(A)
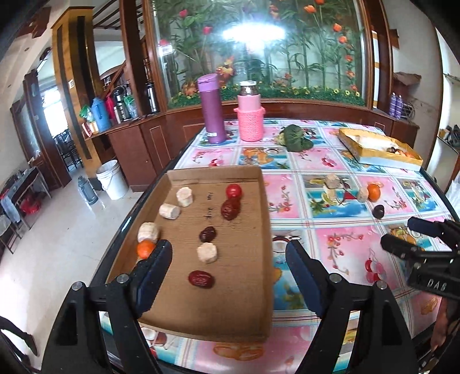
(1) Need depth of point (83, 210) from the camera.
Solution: about 164.0 cm
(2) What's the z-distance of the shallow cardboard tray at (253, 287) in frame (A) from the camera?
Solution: about 19.4 cm
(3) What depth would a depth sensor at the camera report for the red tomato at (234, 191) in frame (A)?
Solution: about 30.9 cm
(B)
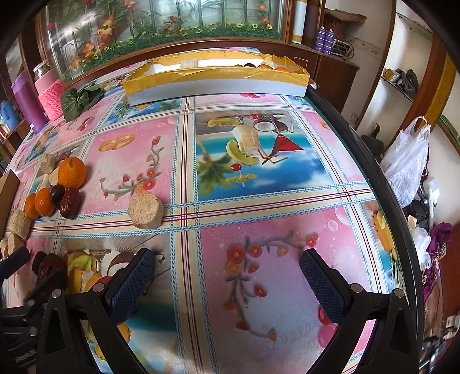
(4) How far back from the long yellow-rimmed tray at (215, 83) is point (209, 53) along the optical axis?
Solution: about 8.4 cm
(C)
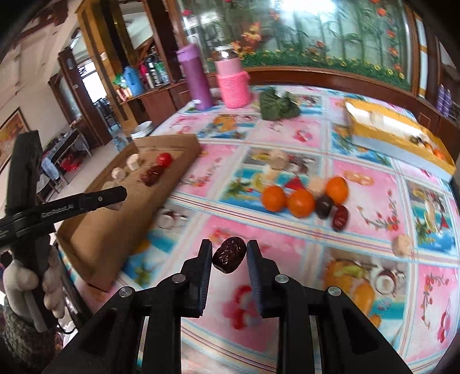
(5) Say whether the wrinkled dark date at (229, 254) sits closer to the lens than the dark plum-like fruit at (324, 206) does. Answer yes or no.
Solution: yes
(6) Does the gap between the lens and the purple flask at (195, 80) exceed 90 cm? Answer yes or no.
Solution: no
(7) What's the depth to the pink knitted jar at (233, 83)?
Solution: about 39.2 cm
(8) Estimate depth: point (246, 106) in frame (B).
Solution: about 21.1 cm
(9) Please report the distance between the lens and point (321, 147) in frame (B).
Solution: about 17.2 cm
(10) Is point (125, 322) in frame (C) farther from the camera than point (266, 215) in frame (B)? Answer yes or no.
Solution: no
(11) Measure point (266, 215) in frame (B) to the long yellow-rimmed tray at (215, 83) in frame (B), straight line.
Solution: about 20.1 cm
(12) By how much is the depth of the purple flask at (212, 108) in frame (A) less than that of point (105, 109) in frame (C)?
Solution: 265.2 cm
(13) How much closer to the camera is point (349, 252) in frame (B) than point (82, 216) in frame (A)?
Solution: 144.4 cm
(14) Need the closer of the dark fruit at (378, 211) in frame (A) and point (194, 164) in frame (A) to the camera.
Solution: the dark fruit at (378, 211) in frame (A)
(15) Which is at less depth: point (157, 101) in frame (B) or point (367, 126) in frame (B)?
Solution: point (157, 101) in frame (B)
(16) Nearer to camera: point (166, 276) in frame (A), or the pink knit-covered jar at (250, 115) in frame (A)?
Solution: point (166, 276) in frame (A)
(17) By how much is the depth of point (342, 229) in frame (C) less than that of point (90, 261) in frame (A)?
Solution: 92.2 cm
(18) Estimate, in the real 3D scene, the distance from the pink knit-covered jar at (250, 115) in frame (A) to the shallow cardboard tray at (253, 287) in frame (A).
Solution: about 44.3 cm
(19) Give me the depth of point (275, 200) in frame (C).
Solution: about 19.5 cm
